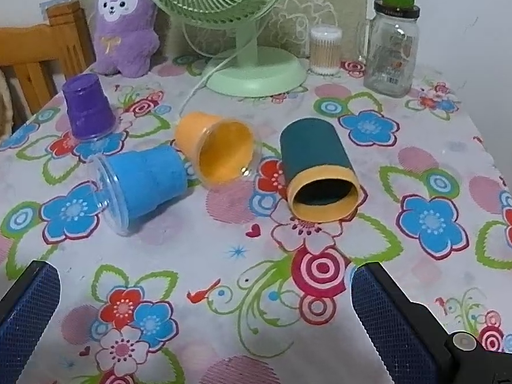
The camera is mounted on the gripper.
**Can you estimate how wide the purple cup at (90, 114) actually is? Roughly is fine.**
approx. 6 centimetres

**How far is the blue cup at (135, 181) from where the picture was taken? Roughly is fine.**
approx. 31 centimetres

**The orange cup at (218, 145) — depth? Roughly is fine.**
approx. 39 centimetres

